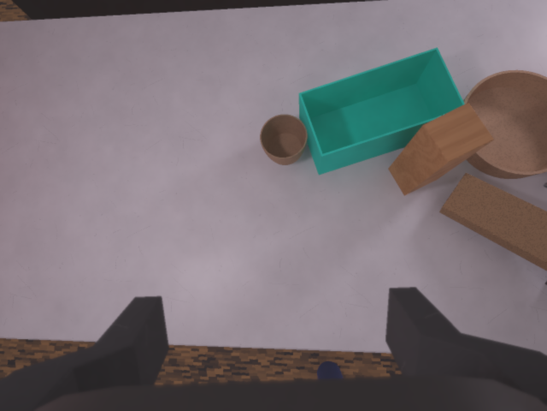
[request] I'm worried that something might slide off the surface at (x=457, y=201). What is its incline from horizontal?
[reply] 14 deg
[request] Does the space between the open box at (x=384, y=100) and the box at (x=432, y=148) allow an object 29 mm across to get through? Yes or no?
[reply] No
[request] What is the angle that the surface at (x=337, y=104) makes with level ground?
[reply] 89 deg
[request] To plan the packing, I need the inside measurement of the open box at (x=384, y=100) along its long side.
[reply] 173 mm
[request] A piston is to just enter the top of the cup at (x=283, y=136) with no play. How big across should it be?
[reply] 59 mm
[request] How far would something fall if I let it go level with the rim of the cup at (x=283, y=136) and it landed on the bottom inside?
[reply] 44 mm
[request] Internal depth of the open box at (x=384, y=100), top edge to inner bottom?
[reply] 75 mm
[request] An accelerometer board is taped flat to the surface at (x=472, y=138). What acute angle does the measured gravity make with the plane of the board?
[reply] 90 deg
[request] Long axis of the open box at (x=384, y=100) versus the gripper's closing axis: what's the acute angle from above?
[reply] 15 deg
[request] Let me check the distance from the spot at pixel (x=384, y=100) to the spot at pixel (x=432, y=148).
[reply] 177 mm
